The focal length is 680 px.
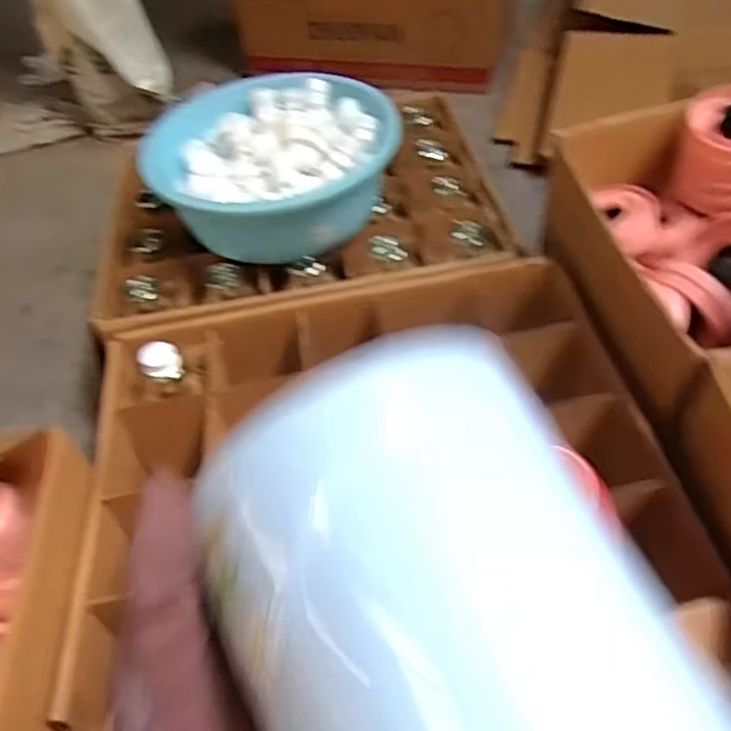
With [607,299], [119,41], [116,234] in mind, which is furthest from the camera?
[119,41]

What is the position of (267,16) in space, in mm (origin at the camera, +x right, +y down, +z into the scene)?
(-266, -944, 1829)

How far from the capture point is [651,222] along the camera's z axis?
97.8 centimetres

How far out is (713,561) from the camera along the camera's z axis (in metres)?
0.628

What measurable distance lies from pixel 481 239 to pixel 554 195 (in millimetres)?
122

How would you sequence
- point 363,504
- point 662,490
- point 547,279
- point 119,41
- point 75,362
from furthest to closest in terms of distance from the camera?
point 119,41 > point 75,362 > point 547,279 > point 662,490 > point 363,504

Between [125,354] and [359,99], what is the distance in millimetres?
524

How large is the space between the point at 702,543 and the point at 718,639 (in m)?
0.089

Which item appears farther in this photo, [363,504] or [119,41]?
[119,41]

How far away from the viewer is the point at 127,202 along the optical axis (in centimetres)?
112.6

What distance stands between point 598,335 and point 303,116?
1.822 feet

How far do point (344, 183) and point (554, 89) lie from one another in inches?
37.24

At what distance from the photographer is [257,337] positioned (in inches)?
35.99

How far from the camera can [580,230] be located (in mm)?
853

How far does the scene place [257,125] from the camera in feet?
3.452

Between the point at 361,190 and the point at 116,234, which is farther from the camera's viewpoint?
the point at 116,234

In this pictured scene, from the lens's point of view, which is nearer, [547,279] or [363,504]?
[363,504]

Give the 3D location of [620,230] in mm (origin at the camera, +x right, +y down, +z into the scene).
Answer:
(374, -197, 993)

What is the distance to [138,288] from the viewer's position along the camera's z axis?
97.5cm

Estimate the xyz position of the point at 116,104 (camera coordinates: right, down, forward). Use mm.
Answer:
(-639, -670, 1738)

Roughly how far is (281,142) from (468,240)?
31.8 cm

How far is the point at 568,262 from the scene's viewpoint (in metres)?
0.917

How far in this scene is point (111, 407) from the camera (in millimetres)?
856
